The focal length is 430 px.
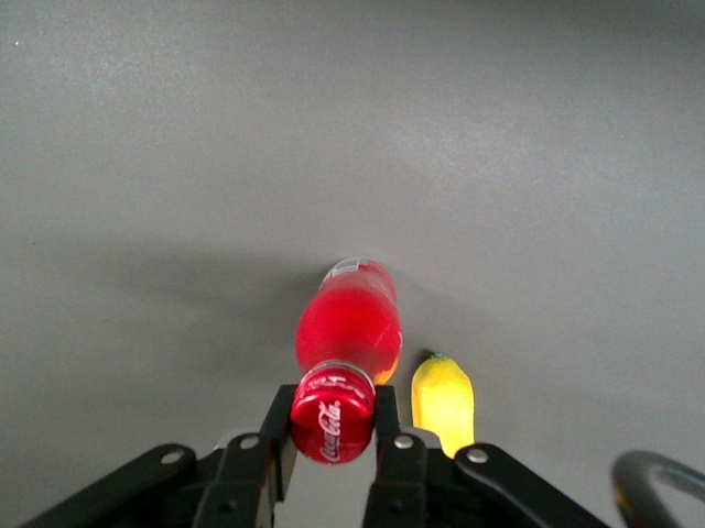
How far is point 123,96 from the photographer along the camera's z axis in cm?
28.3

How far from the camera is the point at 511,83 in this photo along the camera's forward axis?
276 millimetres

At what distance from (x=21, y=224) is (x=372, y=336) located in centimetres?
28.2

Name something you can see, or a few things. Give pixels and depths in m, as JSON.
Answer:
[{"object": "bottle", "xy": [345, 347], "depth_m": 0.164}]

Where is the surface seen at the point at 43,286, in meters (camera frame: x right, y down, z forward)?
(-0.229, 0.016, 0.306)

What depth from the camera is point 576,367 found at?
1.007 ft

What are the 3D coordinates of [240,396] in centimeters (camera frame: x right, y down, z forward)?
(-8.8, 9.9, 31.7)

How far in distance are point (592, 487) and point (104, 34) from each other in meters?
0.477

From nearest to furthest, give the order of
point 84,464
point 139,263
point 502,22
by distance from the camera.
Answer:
point 502,22
point 139,263
point 84,464

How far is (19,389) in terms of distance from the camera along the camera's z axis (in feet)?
1.051

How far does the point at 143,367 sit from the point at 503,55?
33.5cm

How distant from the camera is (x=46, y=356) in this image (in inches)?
12.42

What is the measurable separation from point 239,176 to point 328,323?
0.159 meters

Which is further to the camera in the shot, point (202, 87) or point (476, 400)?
point (476, 400)

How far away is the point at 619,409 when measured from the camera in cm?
31.1

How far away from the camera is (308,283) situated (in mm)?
301

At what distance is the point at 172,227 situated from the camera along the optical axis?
29.7 cm

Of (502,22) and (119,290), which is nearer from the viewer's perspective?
(502,22)
